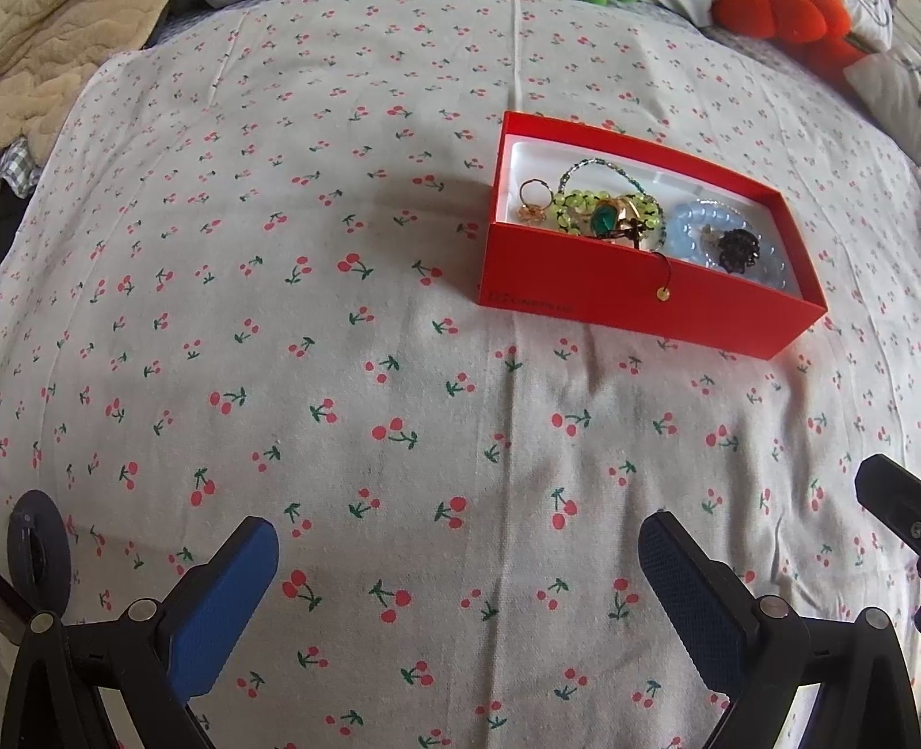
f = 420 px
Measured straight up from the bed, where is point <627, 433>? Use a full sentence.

Relative to the bed, the height of point <627, 433> is 0.000 meters.

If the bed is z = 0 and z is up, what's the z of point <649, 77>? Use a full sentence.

Point <649, 77> is 0.018 meters above the bed.

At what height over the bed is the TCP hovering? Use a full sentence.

The fingertips are 0.036 meters off the bed.

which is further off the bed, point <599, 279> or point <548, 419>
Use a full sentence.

Of point <599, 279> and point <548, 419>, point <599, 279> is higher.

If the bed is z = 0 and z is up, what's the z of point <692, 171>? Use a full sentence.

Measured up from the bed, point <692, 171> is at 0.041 meters.

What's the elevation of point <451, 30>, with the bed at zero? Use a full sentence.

Measured up from the bed, point <451, 30> is at 0.019 meters.

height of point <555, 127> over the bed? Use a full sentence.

Relative to the bed, the height of point <555, 127> is 0.045 meters.

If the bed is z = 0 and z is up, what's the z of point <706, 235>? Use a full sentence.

Measured up from the bed, point <706, 235> is at 0.031 meters.

